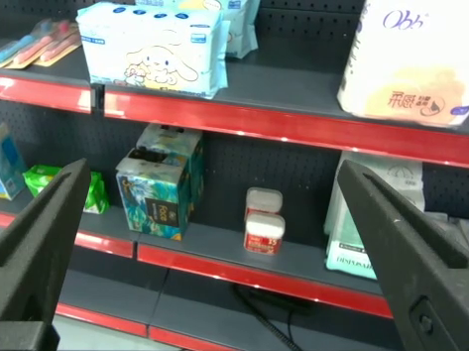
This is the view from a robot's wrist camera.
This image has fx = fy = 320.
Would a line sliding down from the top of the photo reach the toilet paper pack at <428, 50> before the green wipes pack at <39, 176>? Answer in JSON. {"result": "yes"}
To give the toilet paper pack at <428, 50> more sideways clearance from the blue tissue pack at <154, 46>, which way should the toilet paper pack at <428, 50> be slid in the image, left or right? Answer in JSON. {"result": "right"}
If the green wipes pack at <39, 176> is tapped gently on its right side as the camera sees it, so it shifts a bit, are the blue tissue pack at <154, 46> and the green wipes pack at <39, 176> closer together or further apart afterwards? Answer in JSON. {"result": "further apart"}
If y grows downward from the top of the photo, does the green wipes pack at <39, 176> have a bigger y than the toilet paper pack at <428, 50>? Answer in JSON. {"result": "yes"}
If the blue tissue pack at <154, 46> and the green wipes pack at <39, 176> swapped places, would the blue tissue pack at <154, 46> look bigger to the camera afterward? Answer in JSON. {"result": "no"}
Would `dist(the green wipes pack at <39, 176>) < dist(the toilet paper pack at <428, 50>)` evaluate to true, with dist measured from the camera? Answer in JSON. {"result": "no"}
